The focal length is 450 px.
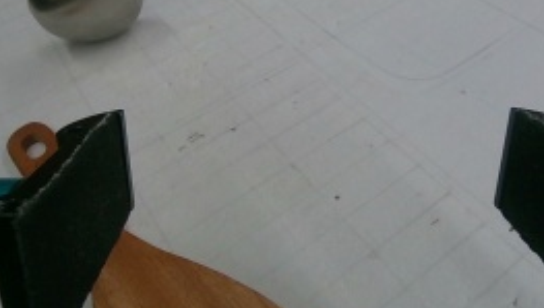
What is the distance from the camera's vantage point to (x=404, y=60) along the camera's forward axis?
0.869 ft

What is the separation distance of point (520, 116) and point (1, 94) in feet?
0.954

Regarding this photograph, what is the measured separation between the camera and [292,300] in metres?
0.188

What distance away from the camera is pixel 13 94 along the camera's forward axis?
10.87 inches

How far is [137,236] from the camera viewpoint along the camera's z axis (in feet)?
0.662

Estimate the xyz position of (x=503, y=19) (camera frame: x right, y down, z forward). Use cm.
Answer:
(14.8, -8.6, 28.0)

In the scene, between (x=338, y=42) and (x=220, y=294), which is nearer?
(x=220, y=294)

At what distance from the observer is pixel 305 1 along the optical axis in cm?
30.8

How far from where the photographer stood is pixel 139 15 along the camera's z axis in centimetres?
31.5

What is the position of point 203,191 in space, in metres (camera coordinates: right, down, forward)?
(-0.034, 0.018, 0.223)

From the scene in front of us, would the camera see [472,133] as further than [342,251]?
Yes

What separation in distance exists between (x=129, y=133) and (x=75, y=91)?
0.180 ft

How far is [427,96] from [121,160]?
0.197 m

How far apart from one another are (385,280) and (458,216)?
0.046m

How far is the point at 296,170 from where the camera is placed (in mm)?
225

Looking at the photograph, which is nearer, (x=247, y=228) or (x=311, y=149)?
(x=247, y=228)

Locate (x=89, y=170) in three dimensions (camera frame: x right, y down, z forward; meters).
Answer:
(-0.032, 0.003, 0.079)

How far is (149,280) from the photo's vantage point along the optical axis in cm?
18.9

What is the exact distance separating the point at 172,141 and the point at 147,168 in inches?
0.79

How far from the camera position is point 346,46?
0.908ft

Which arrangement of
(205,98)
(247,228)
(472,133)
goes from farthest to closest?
(205,98) → (472,133) → (247,228)

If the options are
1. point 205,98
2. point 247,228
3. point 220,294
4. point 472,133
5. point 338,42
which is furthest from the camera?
point 338,42

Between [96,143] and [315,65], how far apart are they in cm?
20.2
